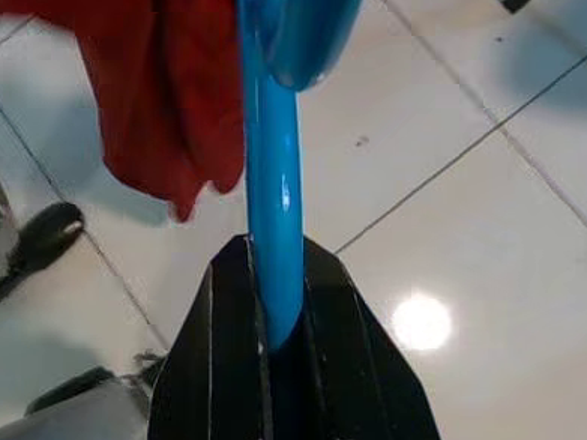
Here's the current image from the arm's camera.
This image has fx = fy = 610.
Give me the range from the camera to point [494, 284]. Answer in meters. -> 0.86m
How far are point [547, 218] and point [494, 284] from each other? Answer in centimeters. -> 12cm
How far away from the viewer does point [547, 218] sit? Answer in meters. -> 0.87m
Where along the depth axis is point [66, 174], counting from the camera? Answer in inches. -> 33in
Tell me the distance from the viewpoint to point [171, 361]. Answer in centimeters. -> 8cm
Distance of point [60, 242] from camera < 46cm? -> no
